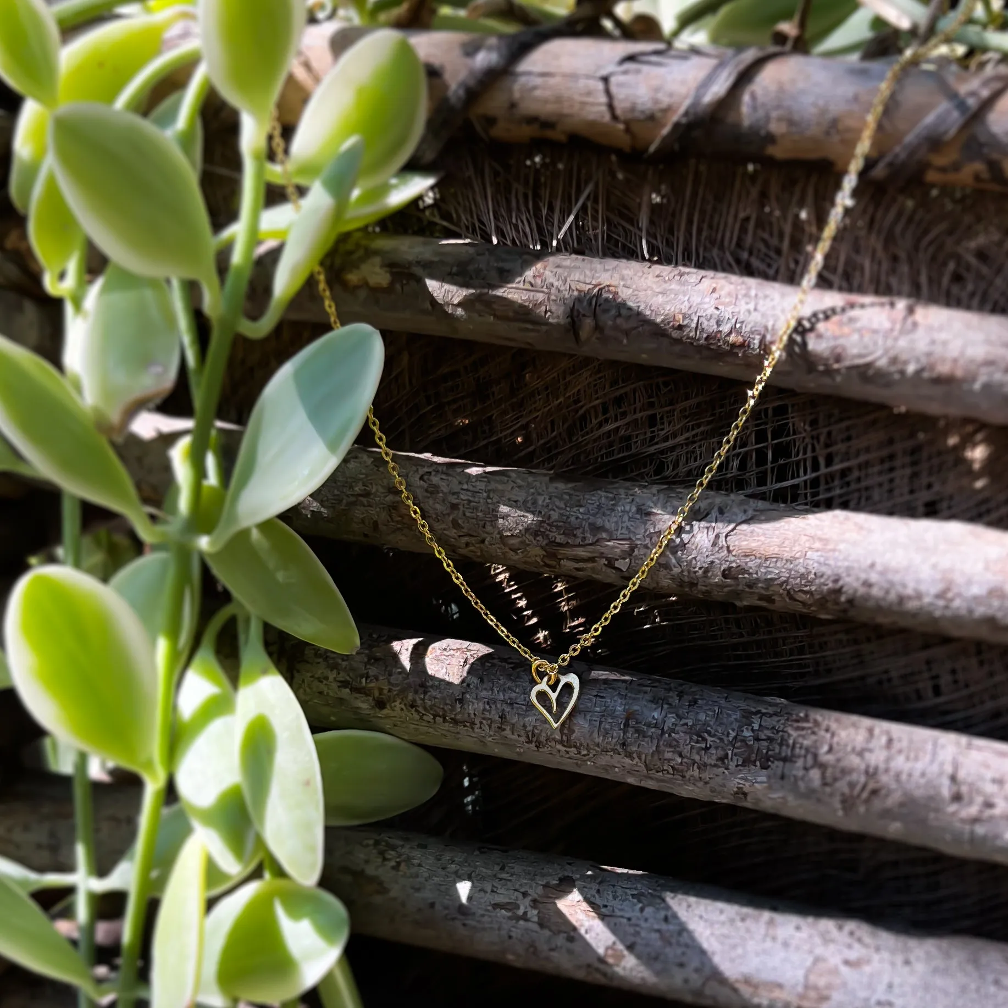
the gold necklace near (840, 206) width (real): 11.3 cm.
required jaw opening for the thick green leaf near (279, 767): 1.5 cm.
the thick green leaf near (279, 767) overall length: 4.9 cm.
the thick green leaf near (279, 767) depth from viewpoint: 26.9 cm.
